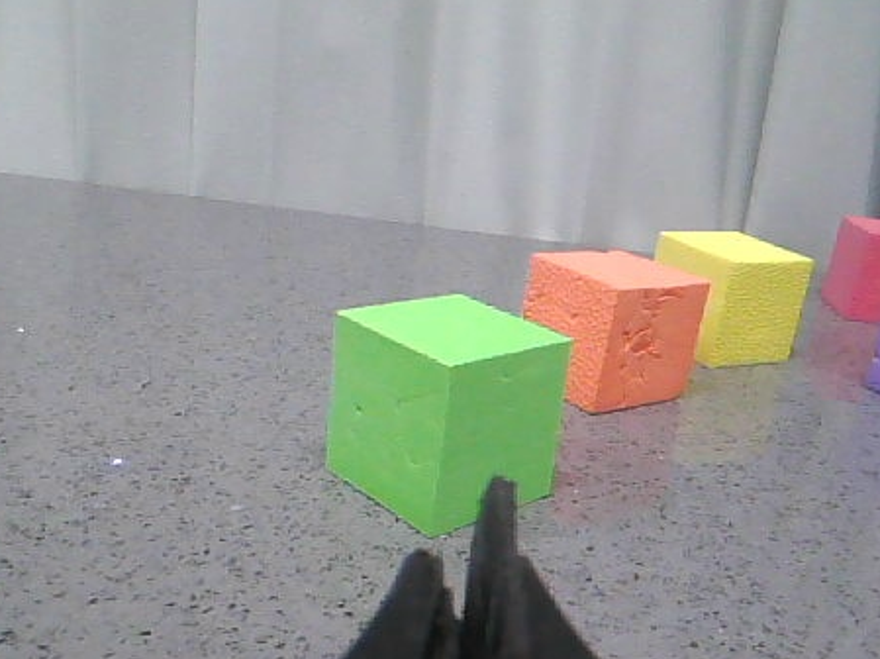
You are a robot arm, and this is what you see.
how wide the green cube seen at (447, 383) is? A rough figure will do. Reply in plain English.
To grasp the green cube seen at (447, 383), the gripper must open about 8 centimeters.
